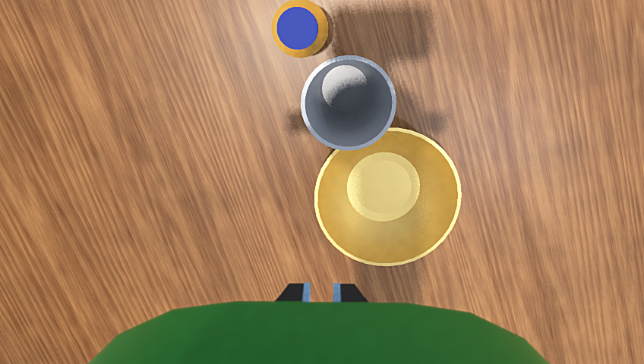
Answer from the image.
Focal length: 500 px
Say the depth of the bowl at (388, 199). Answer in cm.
49.3 centimetres

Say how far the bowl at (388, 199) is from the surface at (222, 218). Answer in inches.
6.7 inches

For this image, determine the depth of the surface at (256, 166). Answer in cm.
49.1 centimetres

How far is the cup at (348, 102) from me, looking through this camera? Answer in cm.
46.7 centimetres

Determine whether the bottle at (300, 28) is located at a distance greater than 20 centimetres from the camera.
yes

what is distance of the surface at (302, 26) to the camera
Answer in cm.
36.0 centimetres

